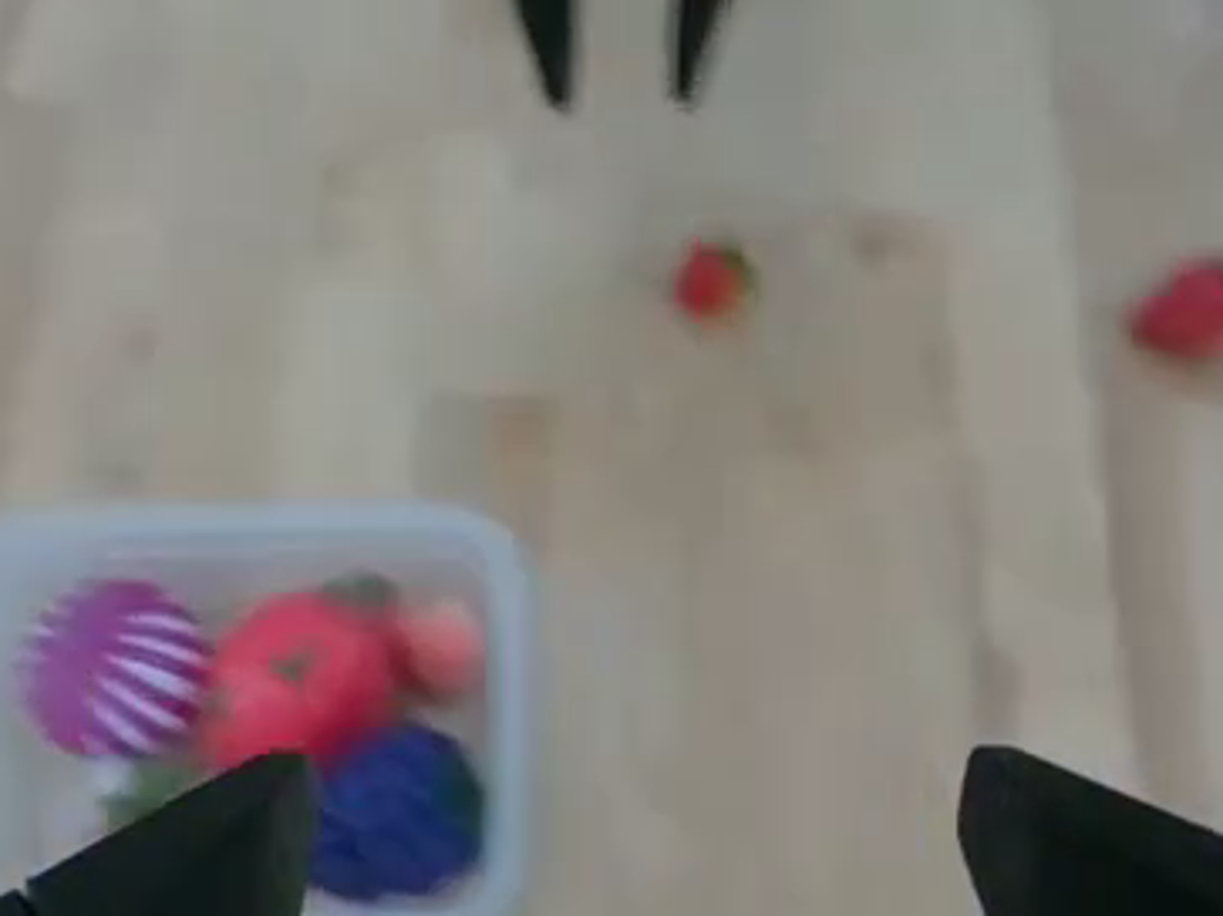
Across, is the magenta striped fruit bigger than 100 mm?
no

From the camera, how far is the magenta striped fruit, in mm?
Estimated at 315 mm.

